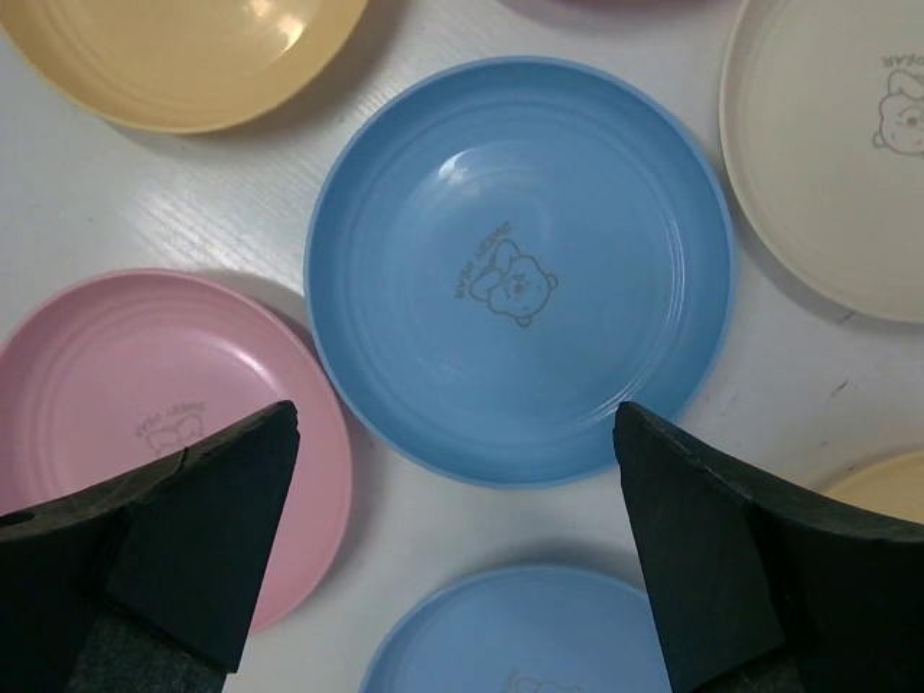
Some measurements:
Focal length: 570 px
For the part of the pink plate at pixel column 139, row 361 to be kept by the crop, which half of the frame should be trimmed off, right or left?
right
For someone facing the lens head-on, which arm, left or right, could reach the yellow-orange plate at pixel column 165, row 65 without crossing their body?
right
